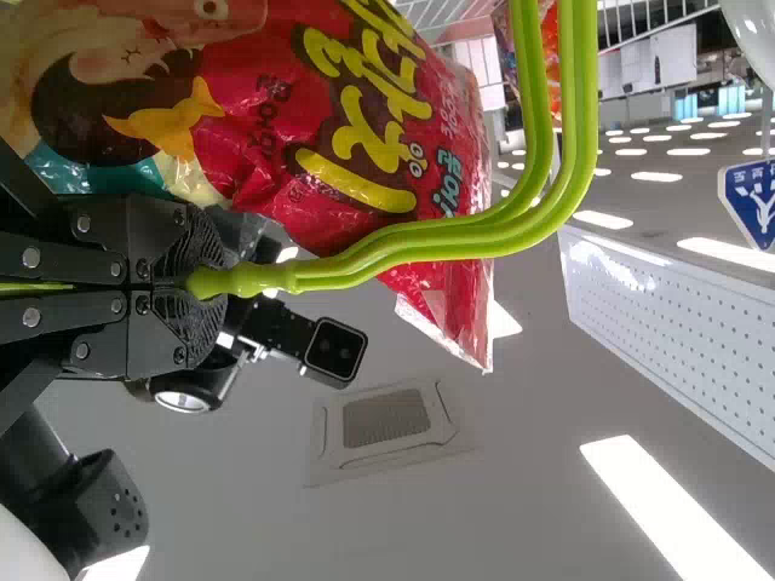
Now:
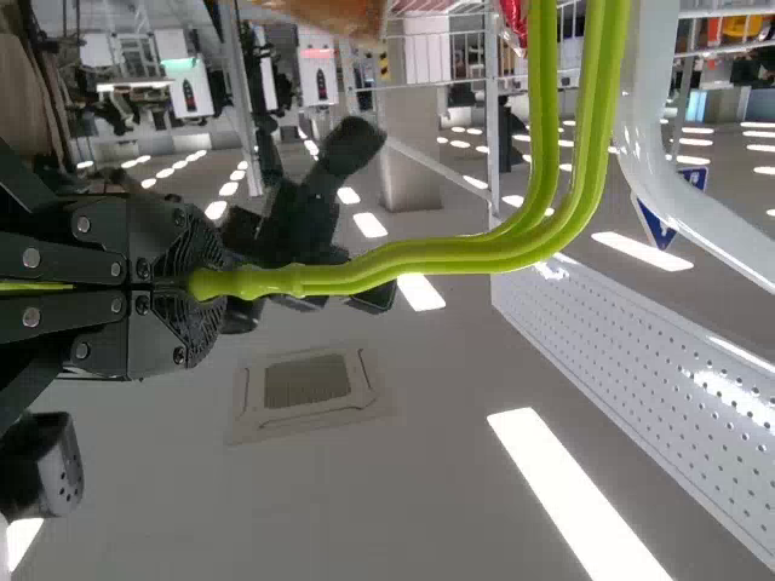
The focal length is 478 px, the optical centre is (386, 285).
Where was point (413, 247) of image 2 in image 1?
moved
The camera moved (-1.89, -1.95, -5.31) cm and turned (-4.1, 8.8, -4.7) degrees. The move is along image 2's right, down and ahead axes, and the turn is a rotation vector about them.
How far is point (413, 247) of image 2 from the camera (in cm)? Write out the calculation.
Match in image 1: it moved, so can't triangulate
Depth by eye ≈ 16.1 cm
